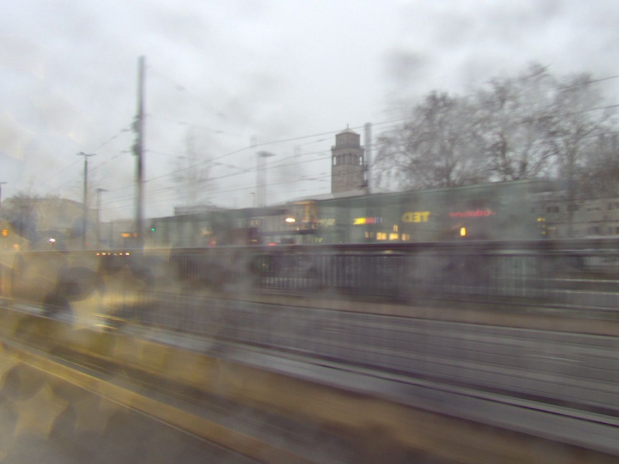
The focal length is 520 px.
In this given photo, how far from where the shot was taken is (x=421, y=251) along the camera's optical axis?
11.7 metres

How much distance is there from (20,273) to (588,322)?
996cm

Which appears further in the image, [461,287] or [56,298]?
[461,287]

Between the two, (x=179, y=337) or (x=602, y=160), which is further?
(x=602, y=160)

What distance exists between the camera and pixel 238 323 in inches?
575

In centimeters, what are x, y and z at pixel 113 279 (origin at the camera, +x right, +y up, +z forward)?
(-258, -62, 713)

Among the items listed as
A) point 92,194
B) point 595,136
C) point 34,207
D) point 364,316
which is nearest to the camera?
point 364,316

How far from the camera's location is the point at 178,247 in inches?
881

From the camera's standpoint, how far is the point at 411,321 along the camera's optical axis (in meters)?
10.2

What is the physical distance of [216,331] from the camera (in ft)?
50.3

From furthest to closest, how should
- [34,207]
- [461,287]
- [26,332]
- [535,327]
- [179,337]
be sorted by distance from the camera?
1. [34,207]
2. [179,337]
3. [461,287]
4. [26,332]
5. [535,327]

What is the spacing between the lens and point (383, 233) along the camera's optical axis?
1423 centimetres

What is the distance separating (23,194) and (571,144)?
1680 inches

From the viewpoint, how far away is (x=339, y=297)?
45.7 feet

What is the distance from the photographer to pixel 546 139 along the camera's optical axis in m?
47.2

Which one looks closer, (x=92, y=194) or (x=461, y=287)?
(x=461, y=287)

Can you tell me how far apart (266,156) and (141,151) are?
300 inches

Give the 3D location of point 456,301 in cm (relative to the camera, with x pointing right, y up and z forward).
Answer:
(331, -153, 1147)

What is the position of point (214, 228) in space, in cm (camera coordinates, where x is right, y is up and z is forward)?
(-366, 14, 2069)

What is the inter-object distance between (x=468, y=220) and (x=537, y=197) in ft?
6.11

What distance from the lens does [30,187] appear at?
1369 inches

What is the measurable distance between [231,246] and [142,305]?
3686 millimetres

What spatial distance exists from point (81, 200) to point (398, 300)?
2072cm
